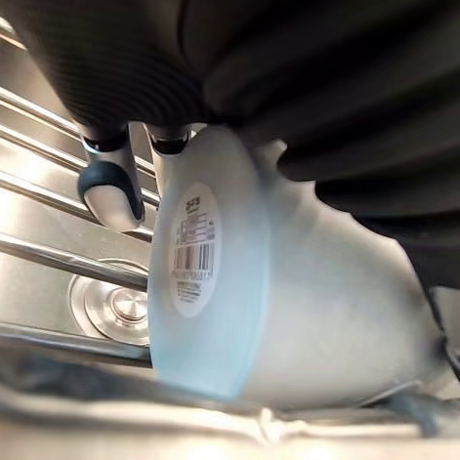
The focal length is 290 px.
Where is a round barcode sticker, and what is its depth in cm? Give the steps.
Pixel: (195, 226)
Edges: (189, 317), (200, 183)
Size in pixels = sqrt((200 - 189)**2 + (317 - 183)**2) = 134 px
Actual size ~ 4.3 cm
Depth = focal length * actual size / size in pixels = 290 * 4.3 / 134 = 9.3 cm
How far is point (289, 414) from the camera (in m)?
0.079
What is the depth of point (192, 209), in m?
0.100
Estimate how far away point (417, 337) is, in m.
0.080
